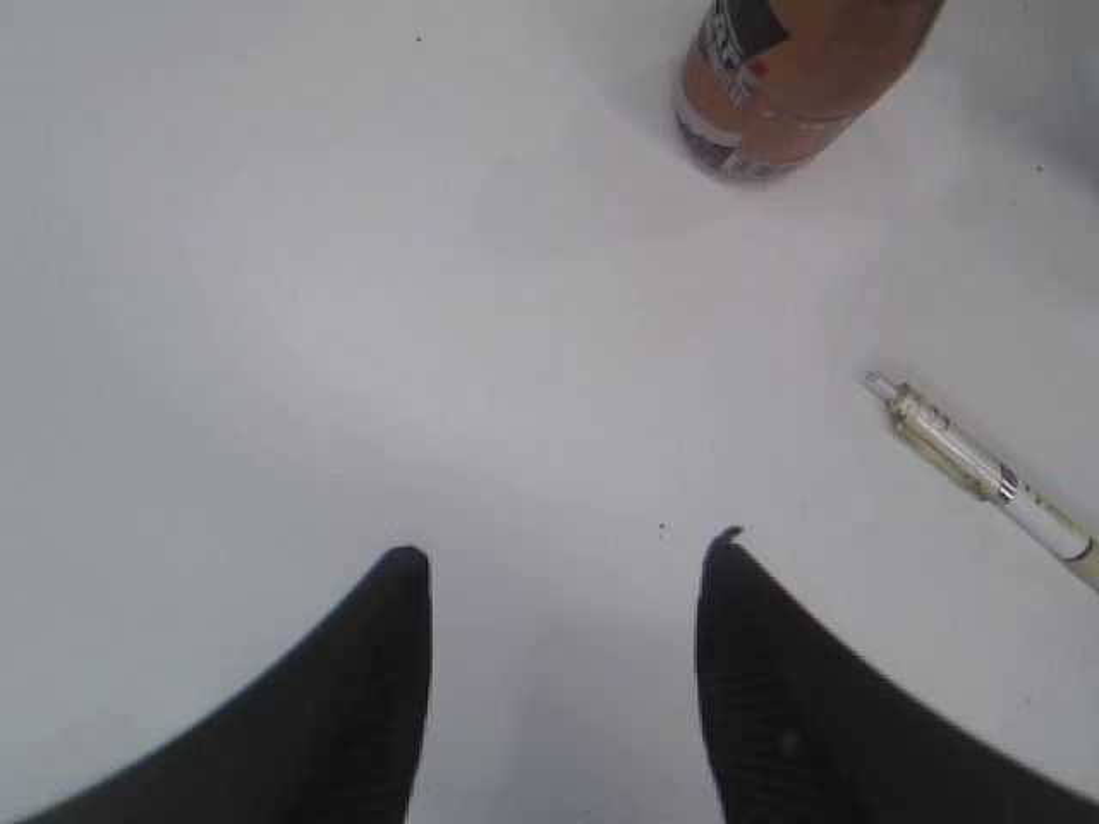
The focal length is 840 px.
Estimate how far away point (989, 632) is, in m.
0.30
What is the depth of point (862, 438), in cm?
29.9
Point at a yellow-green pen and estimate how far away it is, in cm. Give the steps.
Position in the image: (983, 479)
Edges: (972, 496), (1001, 460)
Size in the image = √((1001 − 972)² + (496 − 460)²) = 46 px
Real size ≈ 1.6 cm
Depth = focal length × real size / size in the image = 840 × 1.6 / 46 = 29.2 cm
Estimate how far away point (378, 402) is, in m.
0.28
